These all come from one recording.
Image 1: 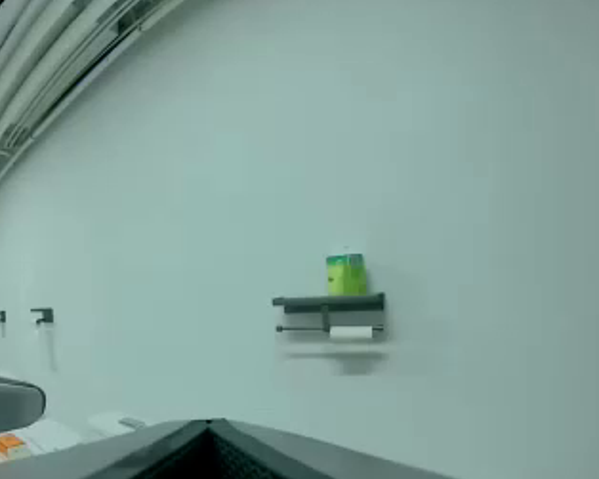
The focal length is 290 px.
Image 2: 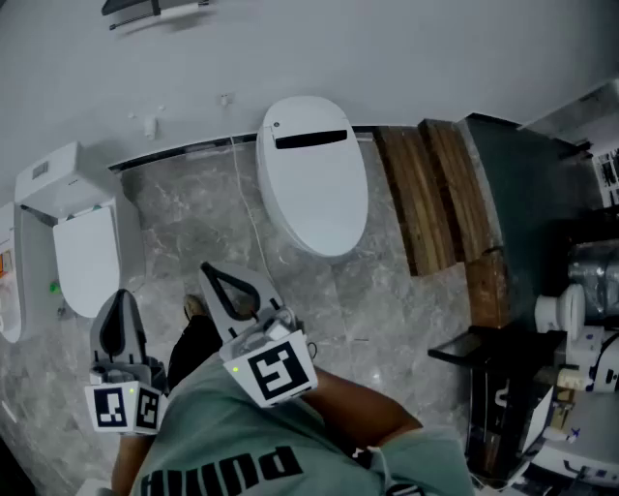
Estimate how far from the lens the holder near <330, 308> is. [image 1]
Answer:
It's about 32 inches away.
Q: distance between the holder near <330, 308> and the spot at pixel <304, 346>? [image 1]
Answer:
They're about 6 inches apart.
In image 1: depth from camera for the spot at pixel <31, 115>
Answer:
66 inches.
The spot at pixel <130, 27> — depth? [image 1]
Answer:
I'd estimate 50 inches.
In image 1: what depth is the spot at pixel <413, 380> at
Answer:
Its depth is about 29 inches.
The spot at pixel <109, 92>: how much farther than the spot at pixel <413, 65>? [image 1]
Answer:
20 inches, approximately.
